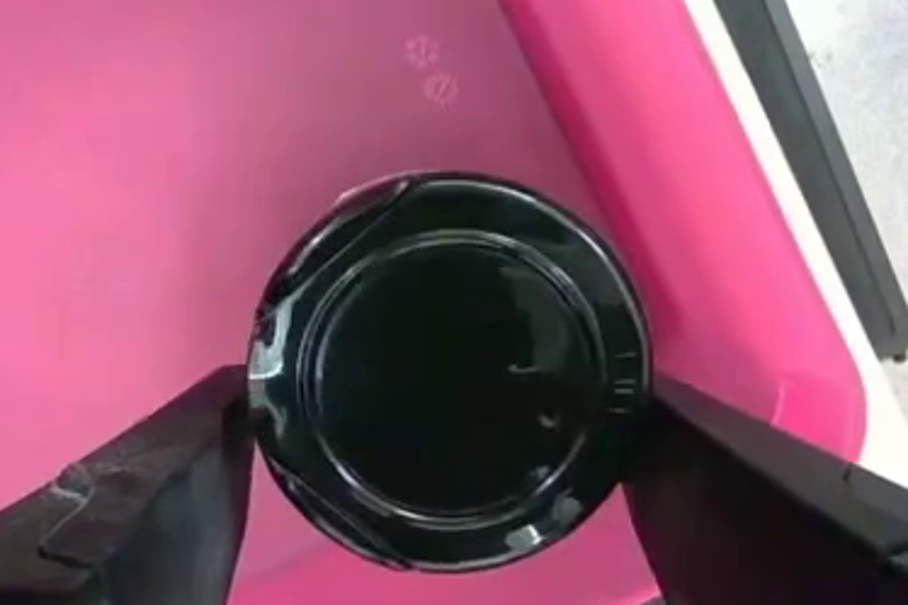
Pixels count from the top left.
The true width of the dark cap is four centimetres.
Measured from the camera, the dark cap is nine centimetres away.
